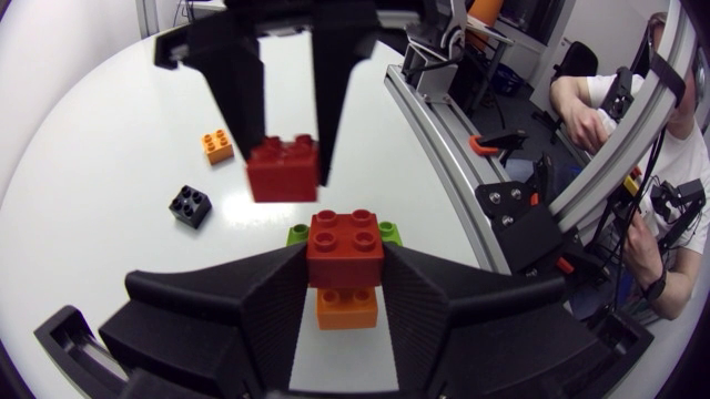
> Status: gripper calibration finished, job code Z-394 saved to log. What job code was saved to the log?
Z-394
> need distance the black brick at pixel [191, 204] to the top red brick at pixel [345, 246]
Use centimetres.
17.6 centimeters
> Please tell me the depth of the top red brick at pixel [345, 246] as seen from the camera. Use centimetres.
10.7 centimeters
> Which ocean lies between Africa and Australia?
The Indian Ocean lies between Africa and Australia.
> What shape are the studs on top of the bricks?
The studs are round, like short cylinders.
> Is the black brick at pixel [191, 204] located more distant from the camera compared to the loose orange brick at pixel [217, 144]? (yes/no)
no
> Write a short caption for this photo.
Two black grippers work with toy bricks over a white table while a person sits nearby.
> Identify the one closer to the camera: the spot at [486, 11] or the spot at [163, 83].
the spot at [163, 83]
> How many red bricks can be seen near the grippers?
Two red bricks
